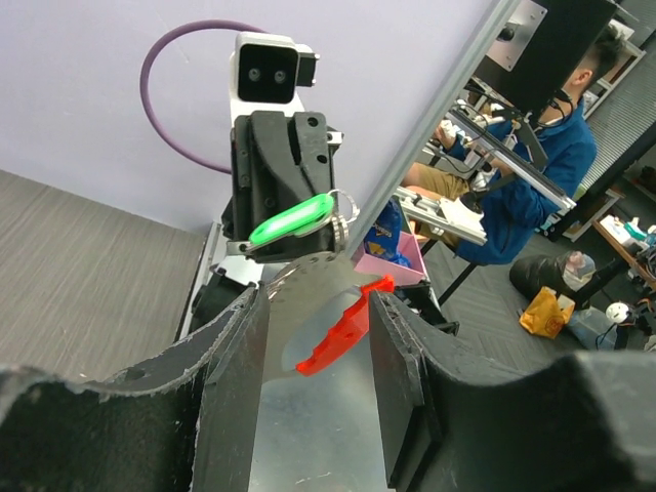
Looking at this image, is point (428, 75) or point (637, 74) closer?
point (428, 75)

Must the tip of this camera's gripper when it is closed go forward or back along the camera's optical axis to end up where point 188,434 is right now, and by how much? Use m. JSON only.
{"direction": "back", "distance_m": 0.087}

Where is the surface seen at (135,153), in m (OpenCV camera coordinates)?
(-0.364, -0.179, 0.753)

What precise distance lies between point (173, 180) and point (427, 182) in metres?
1.249

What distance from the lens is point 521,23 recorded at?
2.492 feet

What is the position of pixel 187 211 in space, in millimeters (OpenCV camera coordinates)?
(-296, -76, 839)

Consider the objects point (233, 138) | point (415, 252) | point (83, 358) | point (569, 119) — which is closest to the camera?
point (233, 138)

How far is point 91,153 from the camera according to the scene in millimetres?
746

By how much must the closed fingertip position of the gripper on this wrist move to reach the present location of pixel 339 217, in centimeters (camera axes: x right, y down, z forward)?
(0.9, -3.3, 4.9)

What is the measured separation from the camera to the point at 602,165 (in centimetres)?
441.7

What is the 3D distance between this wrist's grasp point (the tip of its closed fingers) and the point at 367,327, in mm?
120

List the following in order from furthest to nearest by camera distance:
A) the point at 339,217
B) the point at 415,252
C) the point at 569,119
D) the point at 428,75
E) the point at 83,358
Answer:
the point at 569,119
the point at 415,252
the point at 428,75
the point at 83,358
the point at 339,217

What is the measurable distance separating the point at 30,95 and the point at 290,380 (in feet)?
2.144

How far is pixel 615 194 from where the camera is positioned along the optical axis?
14.562 ft

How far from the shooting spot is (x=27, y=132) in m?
0.712

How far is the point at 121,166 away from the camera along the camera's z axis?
765 mm

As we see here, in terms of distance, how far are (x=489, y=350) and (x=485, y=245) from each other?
1144 millimetres

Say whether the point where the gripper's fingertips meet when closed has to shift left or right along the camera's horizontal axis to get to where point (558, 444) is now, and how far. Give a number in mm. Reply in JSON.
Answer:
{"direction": "right", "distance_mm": 25}

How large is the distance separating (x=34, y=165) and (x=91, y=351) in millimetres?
423

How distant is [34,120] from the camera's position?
701 mm

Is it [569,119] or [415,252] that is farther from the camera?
[569,119]

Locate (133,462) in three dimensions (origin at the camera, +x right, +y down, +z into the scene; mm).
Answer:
(-25, 28, 51)

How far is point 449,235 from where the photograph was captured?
1.682 metres

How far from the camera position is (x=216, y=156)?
771mm

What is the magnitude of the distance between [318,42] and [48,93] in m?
0.467

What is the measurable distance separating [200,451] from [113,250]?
722 millimetres

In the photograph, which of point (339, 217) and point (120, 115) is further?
point (120, 115)
